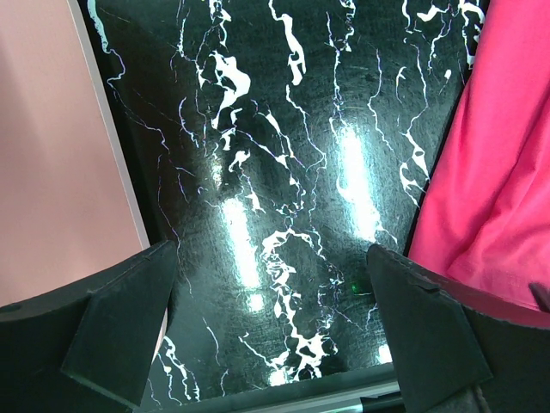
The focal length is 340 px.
At what distance from the camera does the spot at pixel x=251, y=320 appear?
=> 316mm
Can you tell how far the spot at pixel x=88, y=132 is from the camera?
=> 243mm
What is the depth value of the spot at pixel x=128, y=171?
=> 280mm
Estimate the camera's range to the spot at pixel x=143, y=22.
=> 254mm
What's the z-distance of the spot at pixel x=240, y=228 from the camera?
=> 294mm
Report the point-to-point distance between the spot at pixel x=240, y=228 and the spot at pixel x=251, y=320.
=> 91mm
